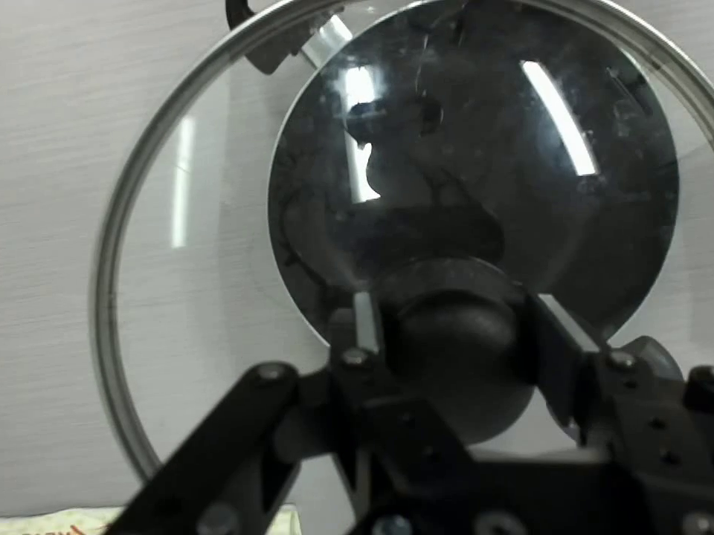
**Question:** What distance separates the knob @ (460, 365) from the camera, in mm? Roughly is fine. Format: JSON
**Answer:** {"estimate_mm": 154}

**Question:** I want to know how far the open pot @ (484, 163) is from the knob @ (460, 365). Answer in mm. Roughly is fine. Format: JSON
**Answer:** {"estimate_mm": 84}

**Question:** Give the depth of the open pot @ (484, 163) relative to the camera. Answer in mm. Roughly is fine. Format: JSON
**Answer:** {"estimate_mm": 203}

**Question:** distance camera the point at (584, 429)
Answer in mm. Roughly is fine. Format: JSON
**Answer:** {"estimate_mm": 133}

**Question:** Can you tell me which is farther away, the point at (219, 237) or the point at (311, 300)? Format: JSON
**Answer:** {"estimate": "point at (219, 237)"}

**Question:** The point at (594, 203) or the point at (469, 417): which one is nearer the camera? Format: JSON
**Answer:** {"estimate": "point at (469, 417)"}

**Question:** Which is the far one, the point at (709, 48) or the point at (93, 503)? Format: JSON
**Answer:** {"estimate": "point at (93, 503)"}

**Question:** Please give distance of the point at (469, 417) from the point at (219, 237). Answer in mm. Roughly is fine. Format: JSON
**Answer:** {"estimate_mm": 343}

